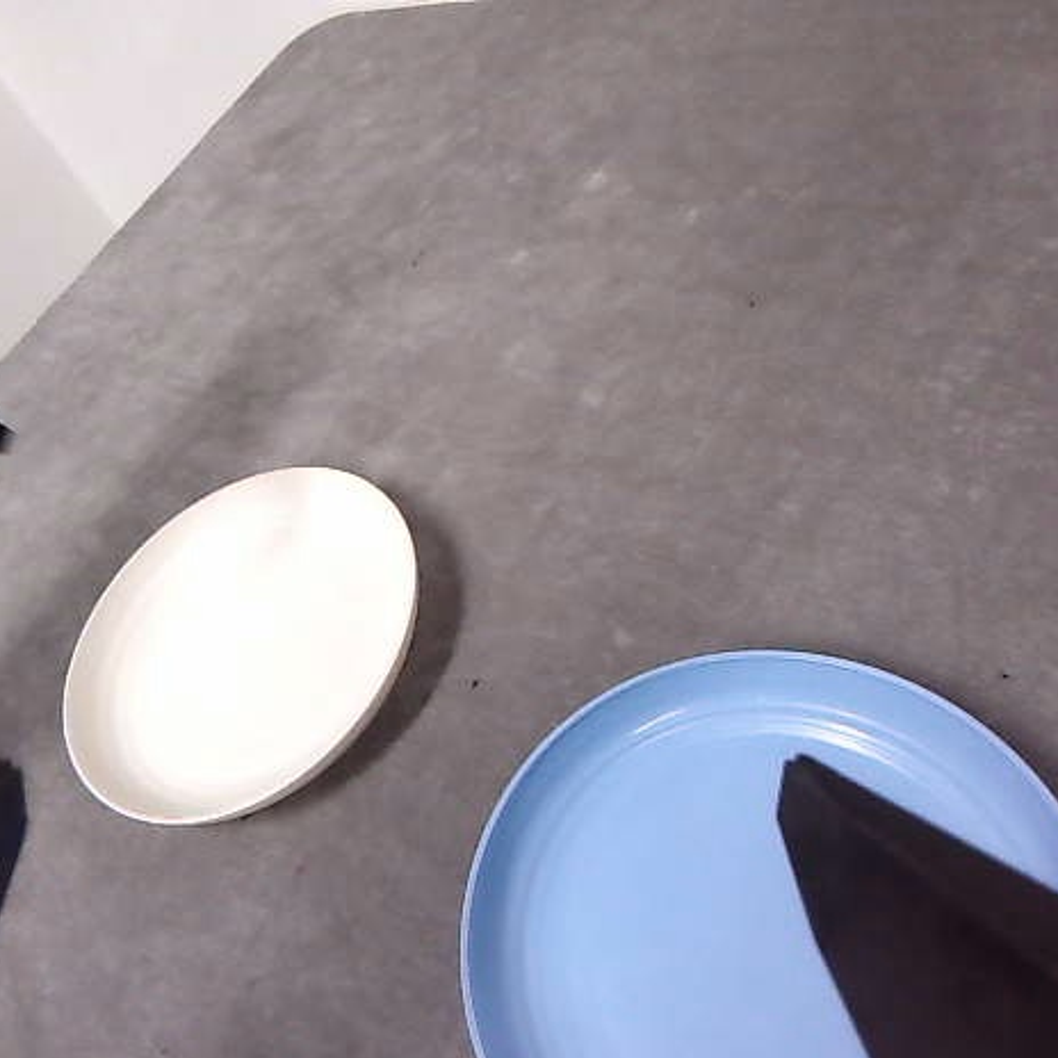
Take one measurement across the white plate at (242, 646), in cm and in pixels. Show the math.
Physical size ≈ 19.8 cm
Edge pixels: (95, 797), (391, 500)
Apparent size = √((391 − 95)² + (797 − 500)²) = 419 px
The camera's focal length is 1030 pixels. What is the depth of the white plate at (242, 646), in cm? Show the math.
Distance = focal length × physical size ÷ apparent size = 1030 × 19.8 ÷ 419 = 48.7 cm
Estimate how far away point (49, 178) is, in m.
1.418
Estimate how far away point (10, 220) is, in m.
1.395
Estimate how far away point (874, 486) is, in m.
0.427
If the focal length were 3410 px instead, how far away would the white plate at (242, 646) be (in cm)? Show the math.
Distance = focal length × physical size ÷ apparent size = 3410 × 19.8 ÷ 419 = 161.1 cm
